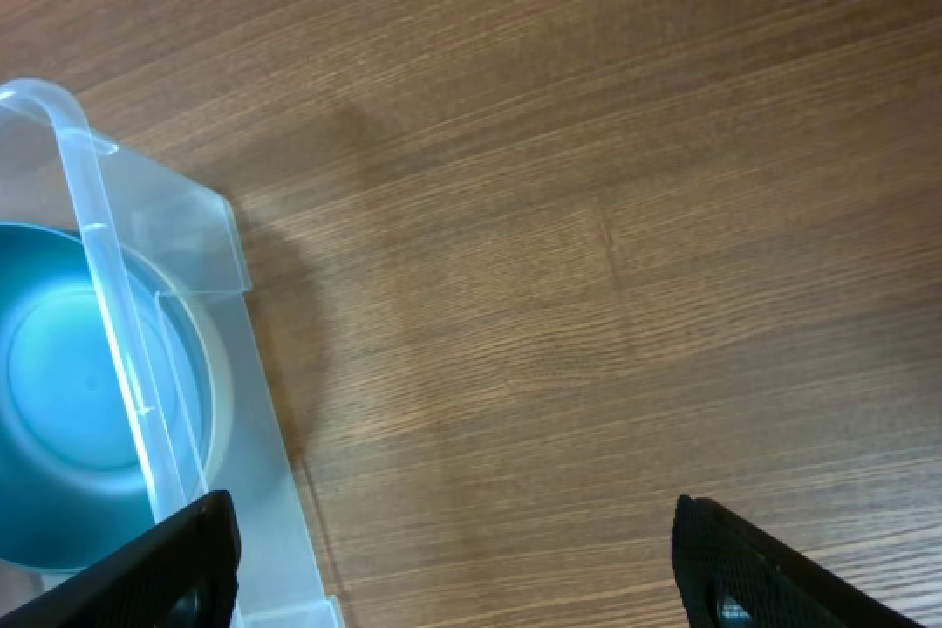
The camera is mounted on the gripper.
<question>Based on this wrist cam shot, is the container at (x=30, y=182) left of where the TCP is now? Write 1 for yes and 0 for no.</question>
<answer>1</answer>
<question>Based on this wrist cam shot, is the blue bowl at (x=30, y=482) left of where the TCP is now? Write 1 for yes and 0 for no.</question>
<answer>1</answer>
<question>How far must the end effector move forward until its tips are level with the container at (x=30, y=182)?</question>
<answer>22.2 centimeters.</answer>
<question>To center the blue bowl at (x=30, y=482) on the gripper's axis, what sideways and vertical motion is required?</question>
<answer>28.1 centimeters to the left and 17.5 centimeters down.</answer>
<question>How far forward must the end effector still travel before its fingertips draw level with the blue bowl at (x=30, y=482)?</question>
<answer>20.5 centimeters.</answer>
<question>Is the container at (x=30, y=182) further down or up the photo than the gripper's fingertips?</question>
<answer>Up.</answer>
